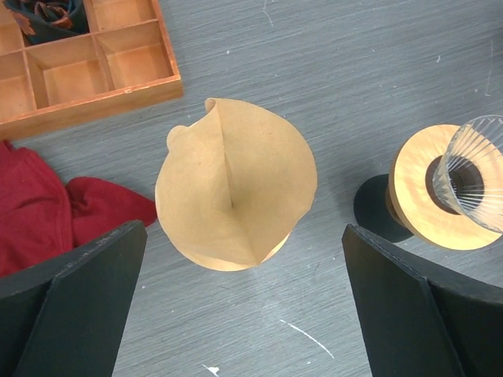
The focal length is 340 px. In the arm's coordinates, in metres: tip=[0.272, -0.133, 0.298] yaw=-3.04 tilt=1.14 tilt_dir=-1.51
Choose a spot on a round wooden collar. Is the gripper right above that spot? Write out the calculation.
Round wooden collar: at (447, 229)
Going straight down, the gripper lands at: (227, 265)
Offset right in the picture ≈ 0.193 m
Offset up in the picture ≈ 0.025 m
Picture right, in the arm's axes = (cos(yaw), sin(yaw)) = (cos(-3.04), sin(-3.04)) = (-0.995, -0.101)
Picture up, in the arm's axes = (-sin(yaw), cos(yaw)) = (0.101, -0.995)
Move = offset right × picture right + offset up × picture up = 0.193 × (-0.995, -0.101) + 0.025 × (0.101, -0.995) = (-0.190, -0.044) m
Goal = tip + move = (0.272, -0.133) + (-0.190, -0.044) = (0.082, -0.177) m
Distance to move = √((-0.190)² + (-0.044)²) = 0.195 m
Lined up (within 0.02 m)? 0.195 ≥ 0.02, so no
